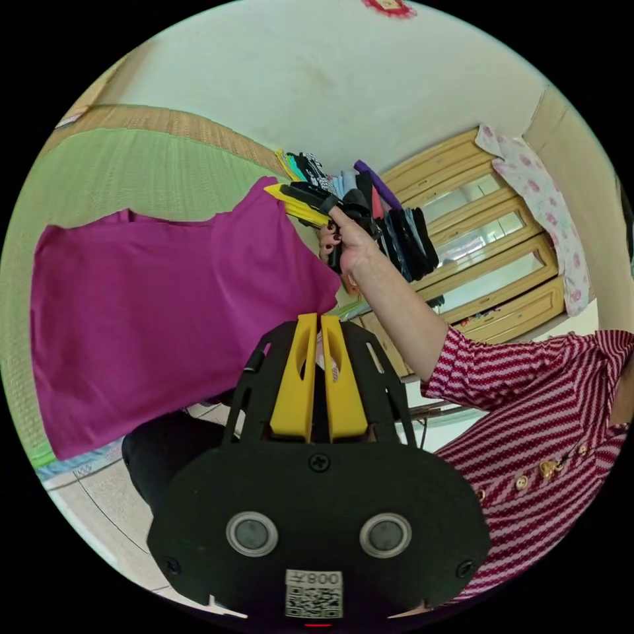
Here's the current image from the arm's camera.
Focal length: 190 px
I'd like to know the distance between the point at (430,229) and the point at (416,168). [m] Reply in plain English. Straight line: 0.66 m.
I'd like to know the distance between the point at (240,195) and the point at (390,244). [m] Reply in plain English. Straight line: 1.00 m.
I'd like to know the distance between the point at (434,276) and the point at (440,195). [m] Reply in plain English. Straight line: 0.79 m.
